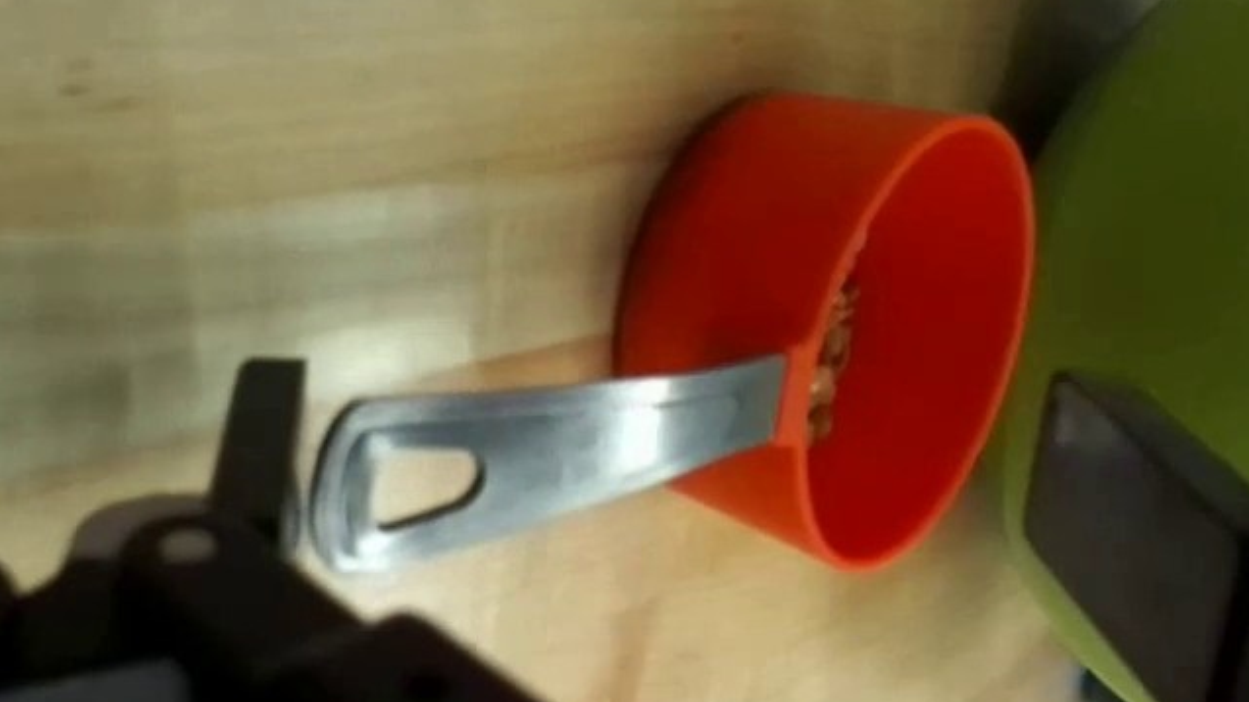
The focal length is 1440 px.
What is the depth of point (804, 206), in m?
0.202
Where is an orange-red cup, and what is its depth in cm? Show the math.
Position in the image: (826, 189)
Edges: (778, 537), (860, 103)
Size in pixels = √((860 − 778)² + (537 − 103)²) = 442 px
Physical size ≈ 6.6 cm
Depth = focal length × physical size ÷ size in pixels = 1440 × 6.6 ÷ 442 = 21.5 cm
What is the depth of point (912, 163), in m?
0.202
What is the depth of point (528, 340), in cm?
20.8
